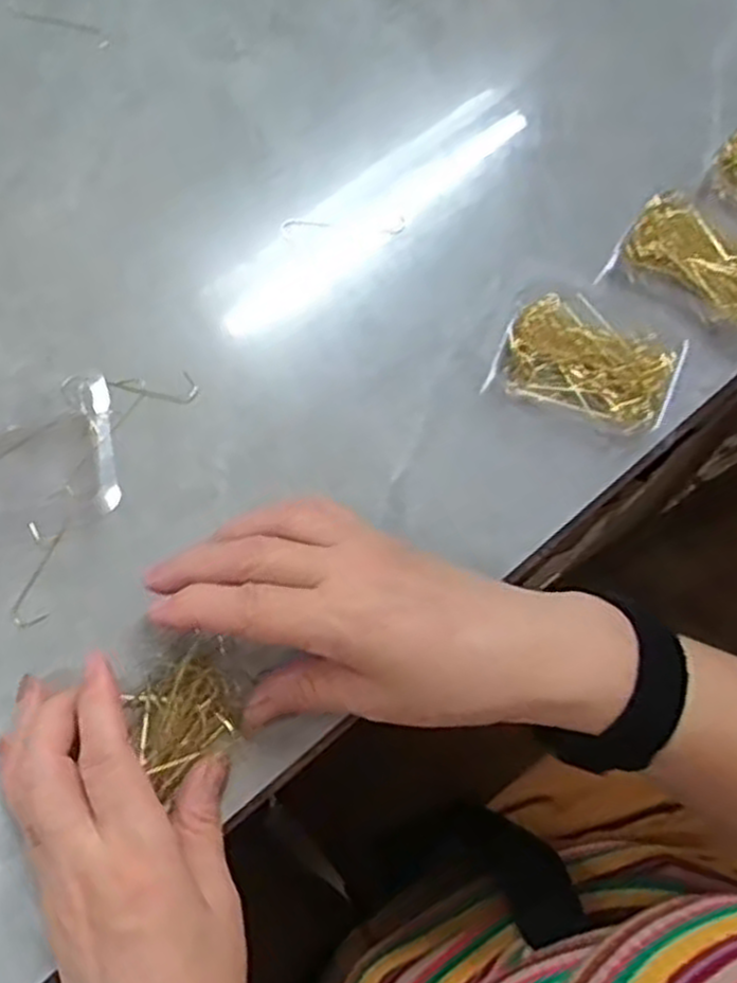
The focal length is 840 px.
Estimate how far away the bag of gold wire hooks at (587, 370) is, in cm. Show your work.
Edges: (505, 333), (673, 389)
Actual size ≈ 8.3 cm
Size in the image = sqrt((673 - 505)^2 + (389 - 333)^2) = 177 px
Distance = focal length * actual size / size in the image = 840 * 8.3 / 177 = 39.4 cm
